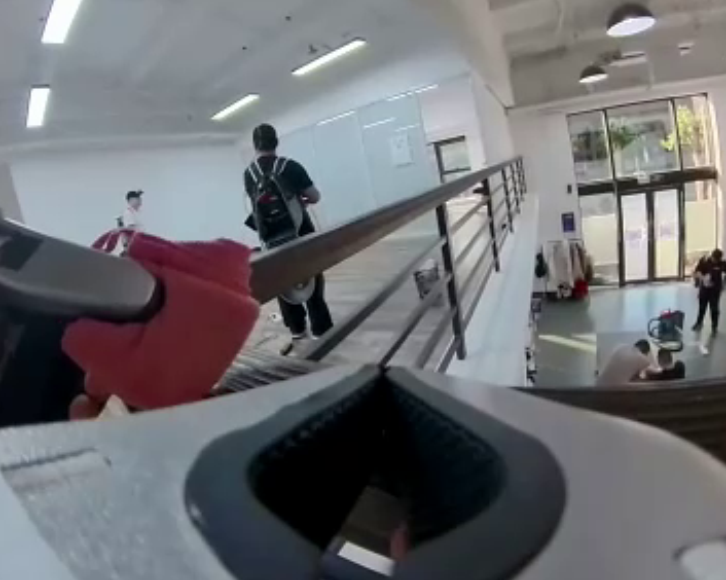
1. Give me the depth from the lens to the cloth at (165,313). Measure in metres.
0.14 metres.
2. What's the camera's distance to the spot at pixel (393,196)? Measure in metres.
4.74 metres.
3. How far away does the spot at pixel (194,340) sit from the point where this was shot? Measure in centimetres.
15 centimetres.
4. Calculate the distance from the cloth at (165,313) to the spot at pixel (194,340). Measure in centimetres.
2 centimetres.
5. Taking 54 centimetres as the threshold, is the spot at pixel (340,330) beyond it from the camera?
Yep.
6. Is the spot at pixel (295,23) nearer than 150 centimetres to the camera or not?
Nope.
